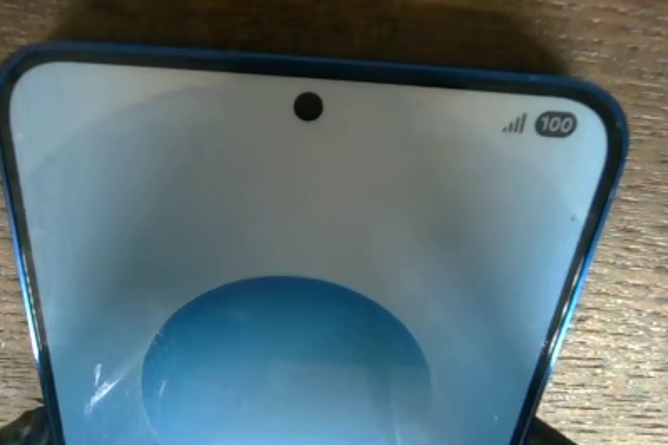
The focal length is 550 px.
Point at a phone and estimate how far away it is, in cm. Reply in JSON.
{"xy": [307, 223], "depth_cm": 6.7}
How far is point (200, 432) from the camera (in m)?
0.083
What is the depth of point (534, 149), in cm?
6.1
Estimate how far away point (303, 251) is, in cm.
6.9
